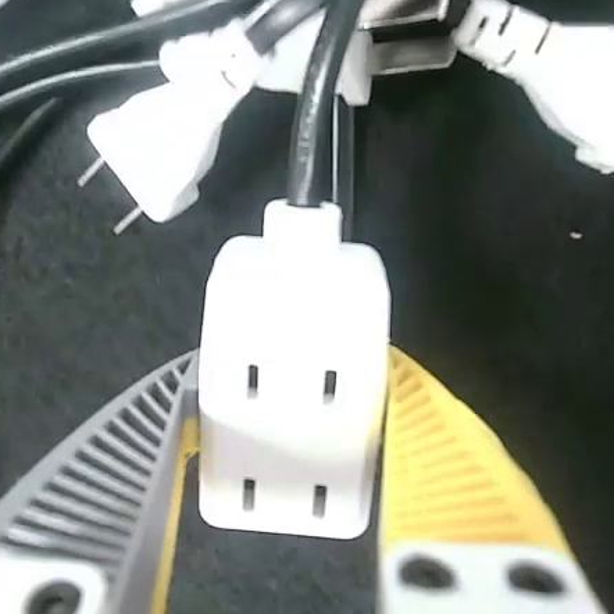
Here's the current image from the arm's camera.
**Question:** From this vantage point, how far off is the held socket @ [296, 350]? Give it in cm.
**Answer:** 10.3 cm

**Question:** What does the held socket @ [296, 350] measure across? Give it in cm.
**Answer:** 3.1 cm

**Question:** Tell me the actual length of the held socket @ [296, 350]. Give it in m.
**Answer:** 0.057 m

